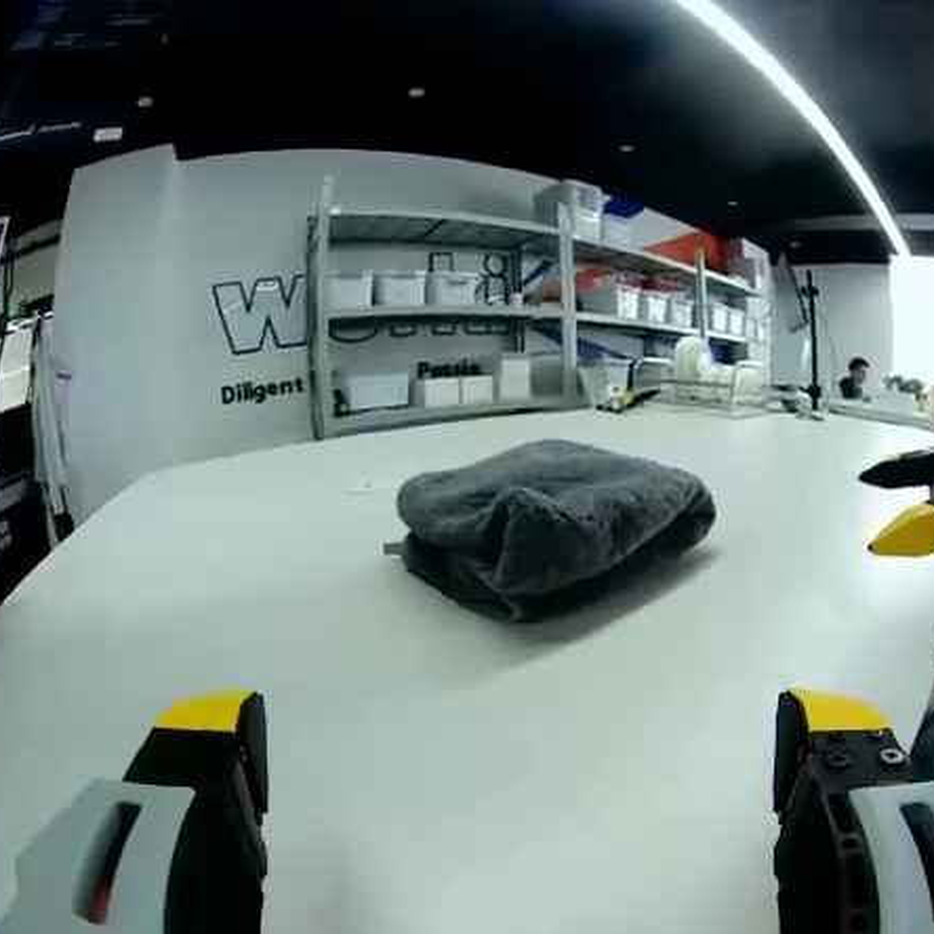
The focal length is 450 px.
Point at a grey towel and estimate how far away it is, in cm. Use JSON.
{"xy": [539, 526], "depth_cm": 22.3}
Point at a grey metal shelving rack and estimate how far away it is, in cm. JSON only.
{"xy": [524, 236], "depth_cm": 262.9}
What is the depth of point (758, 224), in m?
4.04
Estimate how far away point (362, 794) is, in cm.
13.4
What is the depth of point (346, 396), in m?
2.37
